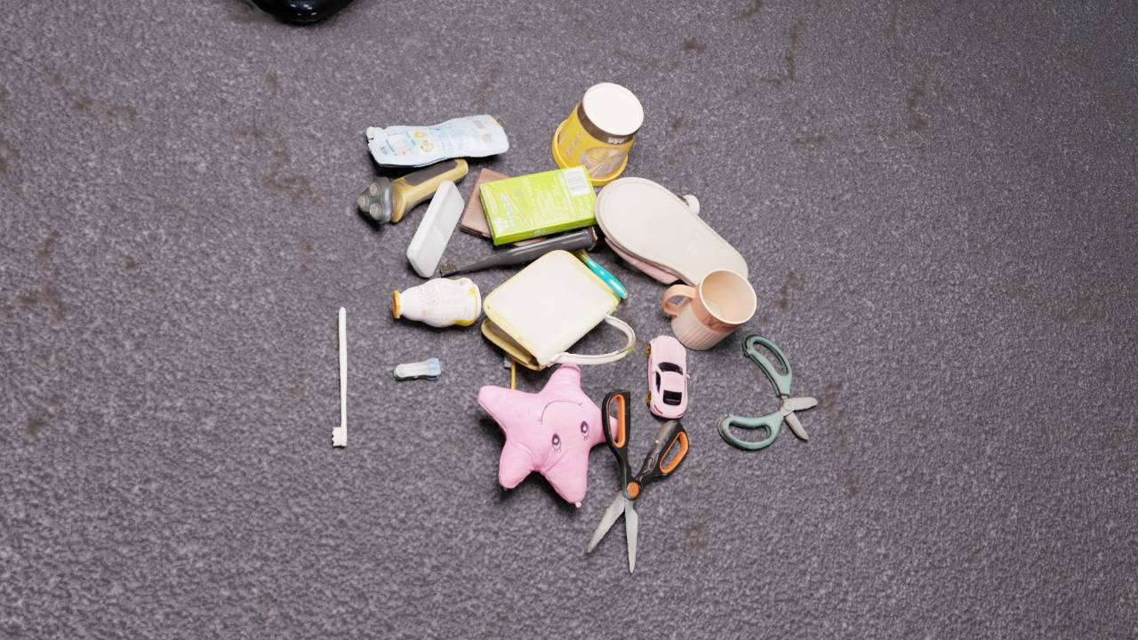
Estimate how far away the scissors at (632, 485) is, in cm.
103.7
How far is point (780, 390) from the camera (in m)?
1.156
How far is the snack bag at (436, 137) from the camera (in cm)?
115.1
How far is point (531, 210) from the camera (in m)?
1.121
